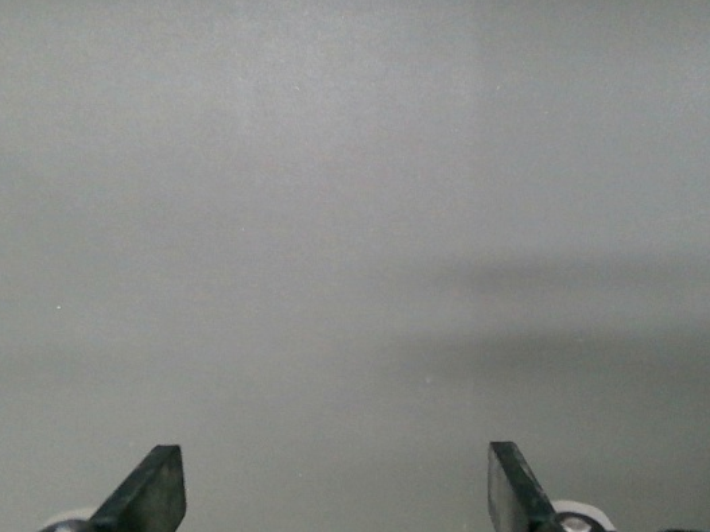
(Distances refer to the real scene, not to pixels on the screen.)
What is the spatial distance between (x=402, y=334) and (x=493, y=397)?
117 mm

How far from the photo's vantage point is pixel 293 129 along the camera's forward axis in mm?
488

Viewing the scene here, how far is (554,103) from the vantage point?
46.1 centimetres

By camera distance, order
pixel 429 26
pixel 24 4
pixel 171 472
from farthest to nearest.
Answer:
1. pixel 24 4
2. pixel 429 26
3. pixel 171 472

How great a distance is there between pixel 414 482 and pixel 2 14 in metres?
0.611

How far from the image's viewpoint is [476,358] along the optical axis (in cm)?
52.1

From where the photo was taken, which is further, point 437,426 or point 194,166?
point 437,426

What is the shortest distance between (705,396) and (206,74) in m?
0.577

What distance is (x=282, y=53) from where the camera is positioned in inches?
18.67

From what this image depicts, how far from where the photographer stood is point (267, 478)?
0.576 meters

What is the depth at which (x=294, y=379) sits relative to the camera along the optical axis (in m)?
0.545

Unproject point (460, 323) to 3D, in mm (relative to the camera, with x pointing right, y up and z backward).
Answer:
(104, -58, -515)

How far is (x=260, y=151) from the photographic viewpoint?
19.52 inches

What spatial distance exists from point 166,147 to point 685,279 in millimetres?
510

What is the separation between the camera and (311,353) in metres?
0.537

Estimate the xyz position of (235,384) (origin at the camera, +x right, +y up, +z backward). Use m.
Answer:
(-0.127, -0.126, -0.553)

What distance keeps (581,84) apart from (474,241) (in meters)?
0.166

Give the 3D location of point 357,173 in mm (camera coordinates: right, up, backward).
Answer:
(3, 87, -491)

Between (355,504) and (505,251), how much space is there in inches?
12.78

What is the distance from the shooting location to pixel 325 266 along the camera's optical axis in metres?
0.514

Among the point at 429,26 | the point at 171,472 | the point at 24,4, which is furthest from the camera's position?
the point at 24,4

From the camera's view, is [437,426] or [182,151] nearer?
[182,151]
